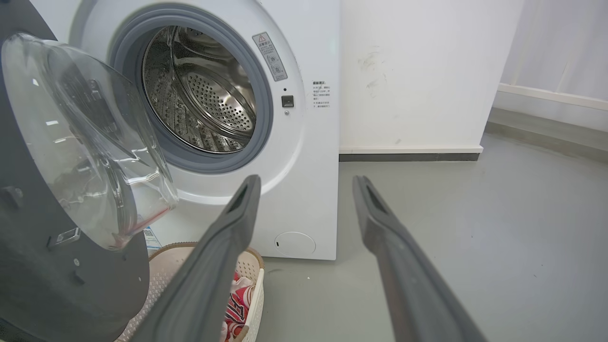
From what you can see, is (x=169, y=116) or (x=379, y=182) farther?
(x=379, y=182)

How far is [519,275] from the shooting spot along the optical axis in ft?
2.00

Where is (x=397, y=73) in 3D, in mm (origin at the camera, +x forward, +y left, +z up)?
(931, -388, 383)

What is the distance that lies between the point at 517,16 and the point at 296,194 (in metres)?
1.03

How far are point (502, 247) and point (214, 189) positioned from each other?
85.8cm

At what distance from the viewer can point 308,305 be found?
1.952 feet

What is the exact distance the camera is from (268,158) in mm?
523

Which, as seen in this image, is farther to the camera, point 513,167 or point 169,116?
point 513,167

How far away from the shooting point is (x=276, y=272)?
2.244ft

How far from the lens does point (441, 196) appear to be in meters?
0.91

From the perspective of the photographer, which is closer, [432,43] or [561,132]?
[432,43]

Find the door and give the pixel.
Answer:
(47, 275)

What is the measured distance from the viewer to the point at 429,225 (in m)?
0.79

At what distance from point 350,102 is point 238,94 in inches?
18.55

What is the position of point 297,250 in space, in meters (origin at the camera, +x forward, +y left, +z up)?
(0.658, 0.011, -0.228)

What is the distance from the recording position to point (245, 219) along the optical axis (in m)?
0.09

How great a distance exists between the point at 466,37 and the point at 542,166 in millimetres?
700

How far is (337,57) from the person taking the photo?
0.37 meters
